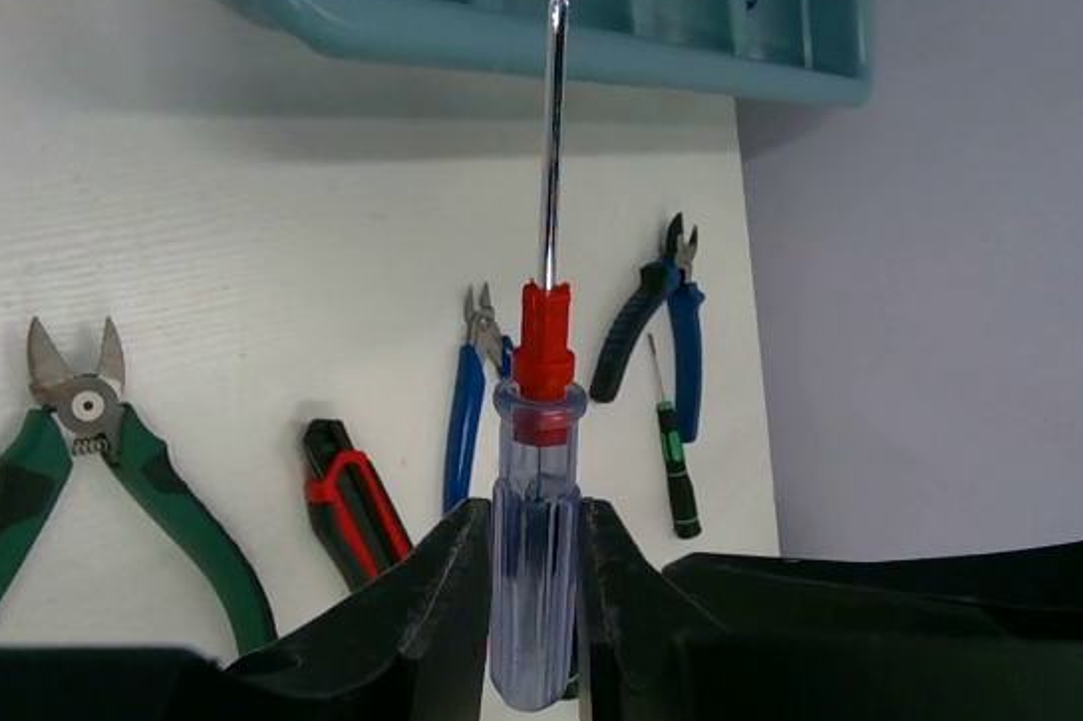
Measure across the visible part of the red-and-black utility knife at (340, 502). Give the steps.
Real span ≈ 3.0 cm
Edges: (311, 517), (380, 482)
Span in pixels = sqrt((380 - 311)^2 + (517 - 482)^2) = 77 px
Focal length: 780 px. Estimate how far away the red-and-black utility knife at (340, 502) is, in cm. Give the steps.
Distance from the camera = focal length * real span / span in pixels = 780 * 3.0 / 77 = 30.4 cm
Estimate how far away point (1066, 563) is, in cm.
15.4
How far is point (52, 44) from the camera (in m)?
0.233
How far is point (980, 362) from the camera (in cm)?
60.0
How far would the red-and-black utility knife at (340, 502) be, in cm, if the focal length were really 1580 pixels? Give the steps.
Distance from the camera = focal length * real span / span in pixels = 1580 * 3.0 / 77 = 61.6 cm
